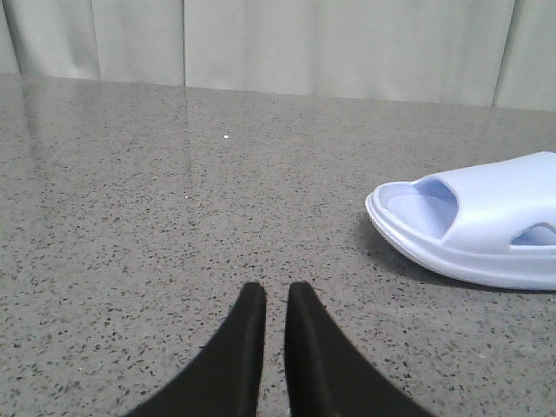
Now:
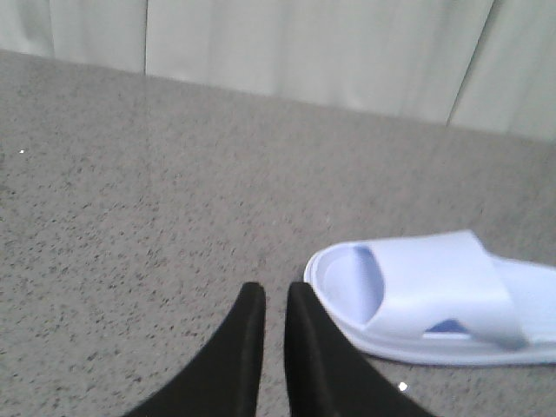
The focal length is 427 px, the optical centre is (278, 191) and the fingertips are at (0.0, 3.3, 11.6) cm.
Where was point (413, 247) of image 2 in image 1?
[484, 169]
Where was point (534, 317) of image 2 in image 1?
out of view
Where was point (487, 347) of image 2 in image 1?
out of view
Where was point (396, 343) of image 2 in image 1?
[480, 259]
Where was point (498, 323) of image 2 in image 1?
out of view
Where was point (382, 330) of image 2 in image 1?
[462, 243]
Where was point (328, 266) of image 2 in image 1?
[390, 200]
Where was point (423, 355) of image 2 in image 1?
[514, 275]
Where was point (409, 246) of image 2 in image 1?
[480, 169]
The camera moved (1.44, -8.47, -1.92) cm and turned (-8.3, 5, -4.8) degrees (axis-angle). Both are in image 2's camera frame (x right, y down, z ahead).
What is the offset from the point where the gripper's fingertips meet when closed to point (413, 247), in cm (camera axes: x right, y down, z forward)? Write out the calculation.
Same point in image 1: (484, 169)
Lens distortion: small
Corrected for the turn = (484, 169) rotated by (8.3, -5, 4.8) degrees = (446, 124)
Parallax in y = 124 - 247 = -123 px
Pixels from centre = 124 - 191 = -67 px
Depth = (focal length * move down - pixels from centre * move ahead) / parallax = (427 * (-8.47) - (-67) * (-1.92)) / (-123) = (-3616.69 - 128.64) / (-123) = -3745.33 / (-123) = 30.4 cm
Right of the camera = (x - centre x) * depth / focal length = (413 - 278) * 30.4 / 427 = 9.6 cm
Down from the camera = (y - centre y) * depth / focal length = (247 - 191) * 30.4 / 427 = 4.0 cm
Offset = (right, down, depth) - fingertips = (9.6, 4.0, 30.4) - (0.0, 3.3, 11.6) = (9.6, 0.7, 18.8) cm
Is that point where the fingertips would close? no
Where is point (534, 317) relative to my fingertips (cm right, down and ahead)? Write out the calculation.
Same point in image 1: out of view, so can't triangulate
Depth by eye ≈ 29.9 cm
Right of the camera ≈ 17.7 cm
Down from the camera ≈ 8.7 cm
Offset = (right, down, depth) - fingertips = (17.7, 8.7, 29.9) - (0.0, 3.3, 11.6) = (17.7, 5.4, 18.3) cm
Is that point where the fingertips would close? no
